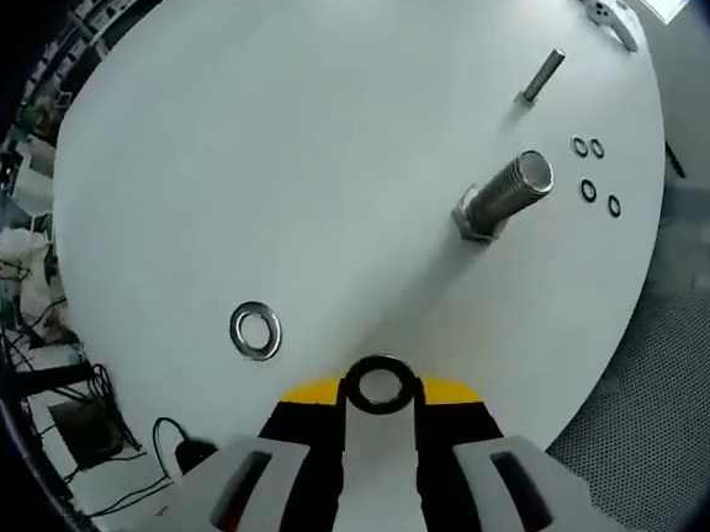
Prompt: Is the white table seen at (x=274, y=124) or the dark washer seen at (x=380, y=365) the nearer one?
Response: The dark washer

Prompt: camera to the large threaded stud seen at (x=503, y=193) longer than camera to the thin stud seen at (x=540, y=76)? (Y/N)
Response: N

Prompt: Can you measure the dark washer seen at (x=380, y=365) to the large threaded stud seen at (x=503, y=193), in inches?
Response: About 3.9 in

Prompt: Estimate the camera's range to the loose washer seen at (x=255, y=331). Give it in inches.
Response: About 5.9 in

